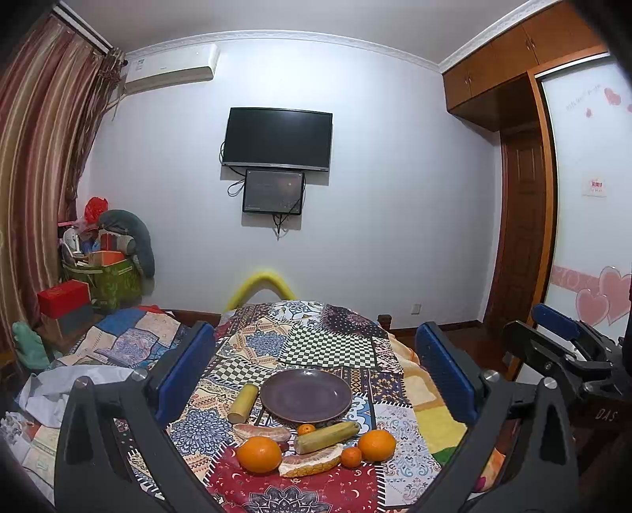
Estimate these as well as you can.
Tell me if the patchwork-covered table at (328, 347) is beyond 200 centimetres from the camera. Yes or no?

No.

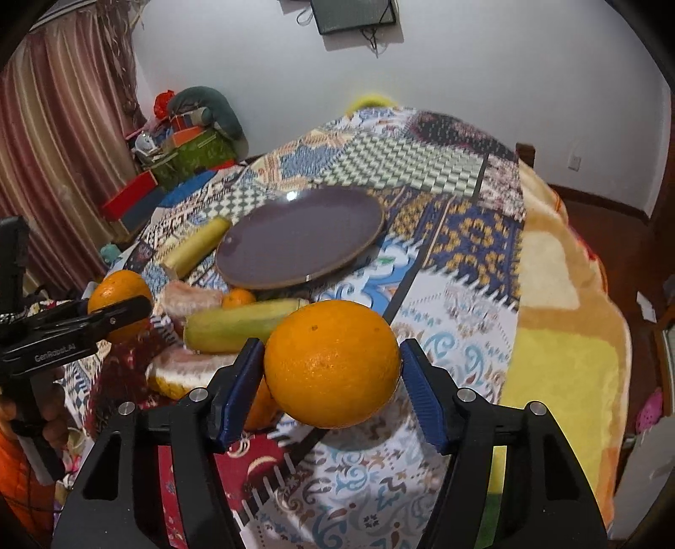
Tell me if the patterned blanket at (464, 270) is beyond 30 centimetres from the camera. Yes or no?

No.

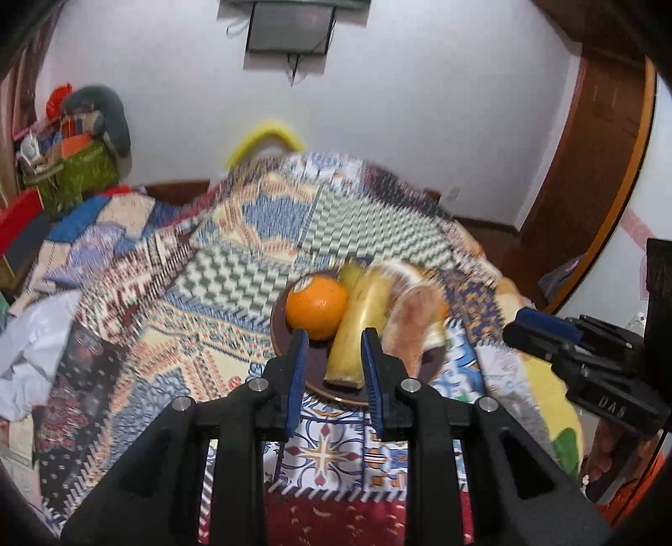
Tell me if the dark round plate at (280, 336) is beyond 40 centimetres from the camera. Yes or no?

No.

